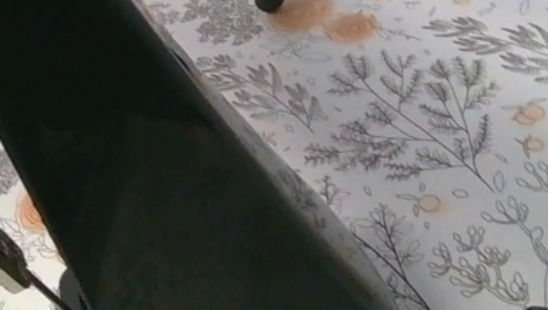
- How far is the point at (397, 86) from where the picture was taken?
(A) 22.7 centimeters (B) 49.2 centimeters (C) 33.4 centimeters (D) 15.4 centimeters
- C
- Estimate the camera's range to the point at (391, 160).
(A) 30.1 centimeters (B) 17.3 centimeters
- A
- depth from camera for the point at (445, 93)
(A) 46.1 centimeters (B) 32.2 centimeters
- B
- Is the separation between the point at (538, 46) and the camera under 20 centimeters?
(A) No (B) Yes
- A
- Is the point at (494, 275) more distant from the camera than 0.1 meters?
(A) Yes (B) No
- A
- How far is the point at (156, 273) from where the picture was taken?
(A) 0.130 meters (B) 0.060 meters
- A
